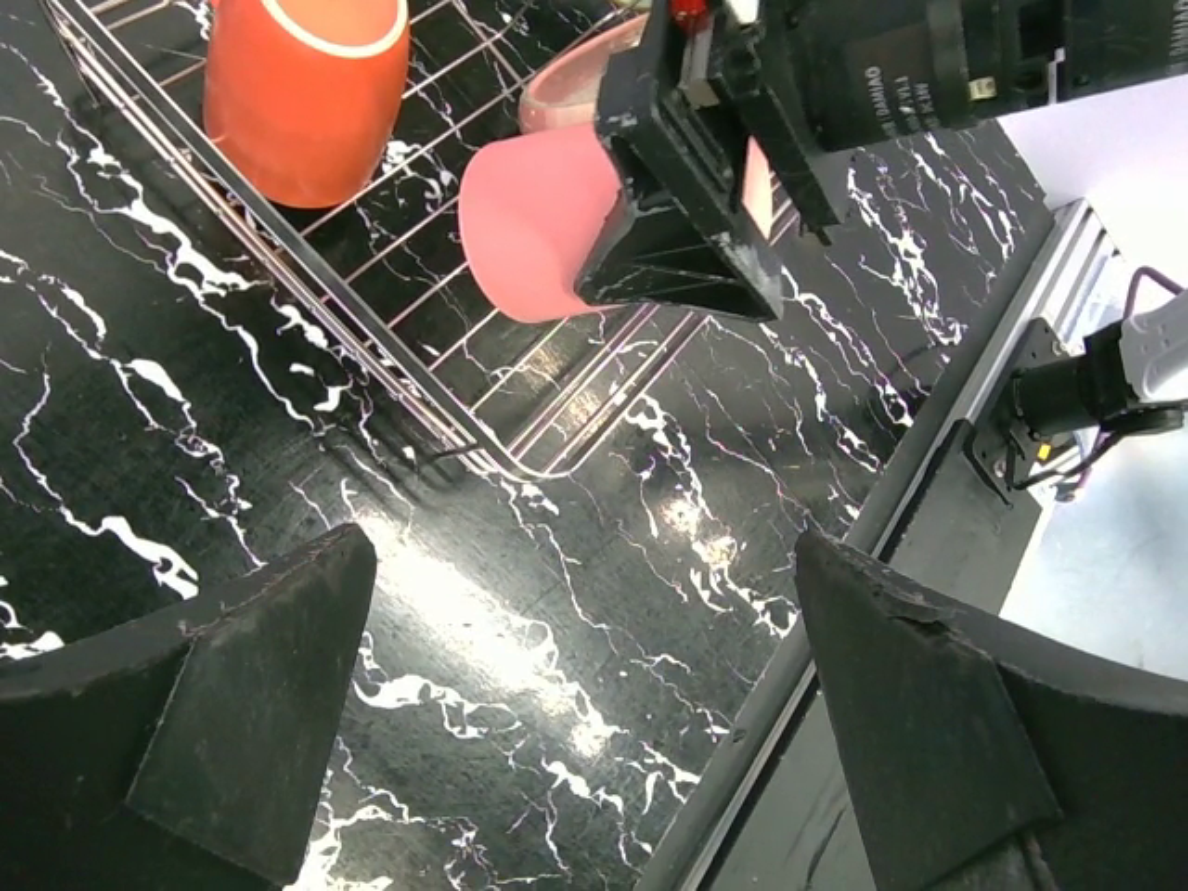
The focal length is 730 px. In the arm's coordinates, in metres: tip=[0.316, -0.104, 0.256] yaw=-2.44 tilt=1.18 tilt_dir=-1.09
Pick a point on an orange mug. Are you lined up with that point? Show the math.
Orange mug: at (307, 75)
Where the gripper would land if it went straight down: (363, 599)
Error right in the picture: about -0.061 m
Error up in the picture: about 0.191 m
Picture right, in the arm's axes = (cos(yaw), sin(yaw)) = (cos(-2.44), sin(-2.44)) = (-0.764, -0.645)
Picture up, in the arm's axes = (-sin(yaw), cos(yaw)) = (0.645, -0.764)
Move = error right * picture right + error up * picture up = -0.061 * (-0.764, -0.645) + 0.191 * (0.645, -0.764) = (0.170, -0.107) m
Target = tip + move = (0.316, -0.104) + (0.170, -0.107) = (0.486, -0.211) m
Distance to move = sqrt(0.170^2 + (-0.107)^2) = 0.201 m
Lined up (within 0.02 m)? 0.201 >= 0.02, so no
